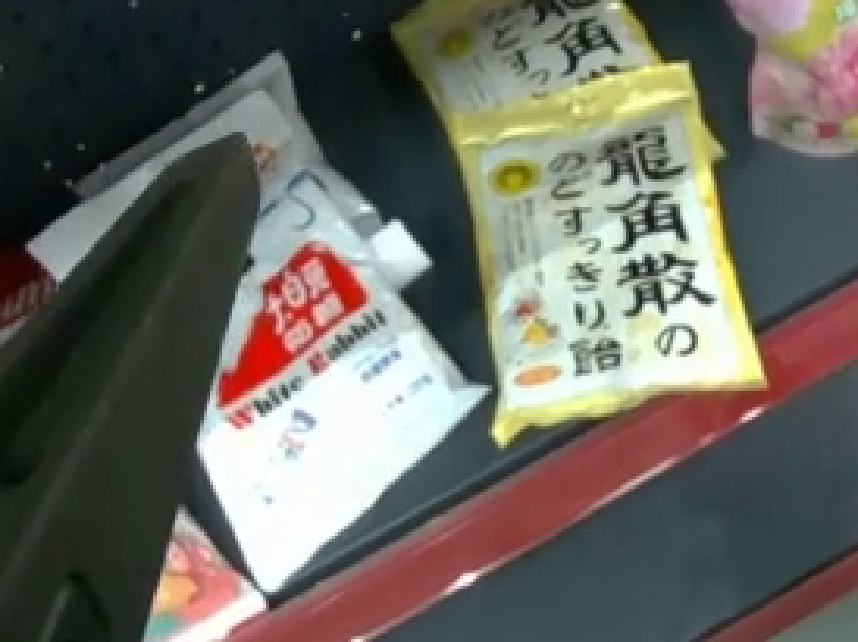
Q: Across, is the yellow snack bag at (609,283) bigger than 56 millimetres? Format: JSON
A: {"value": true}
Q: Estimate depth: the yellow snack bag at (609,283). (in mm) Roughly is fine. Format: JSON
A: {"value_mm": 503}
